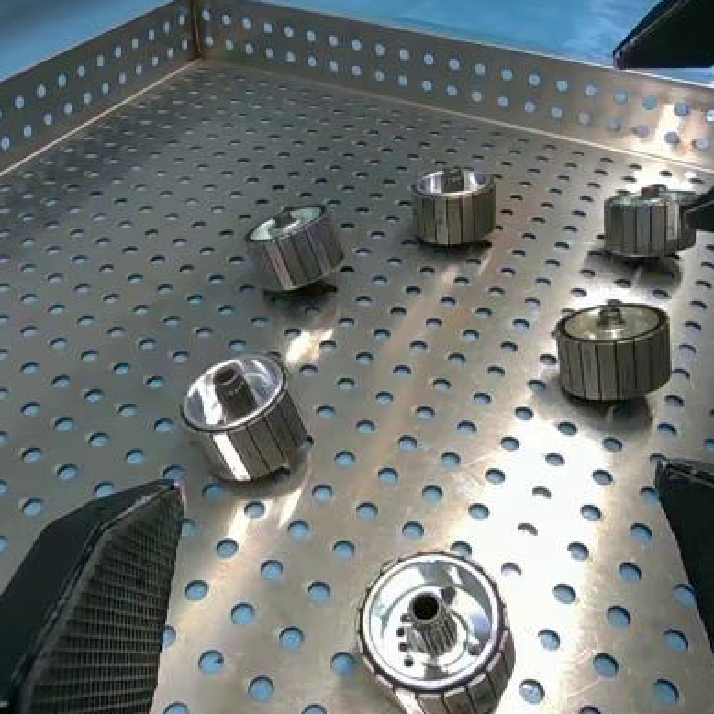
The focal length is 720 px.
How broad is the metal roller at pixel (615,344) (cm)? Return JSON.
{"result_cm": 4}
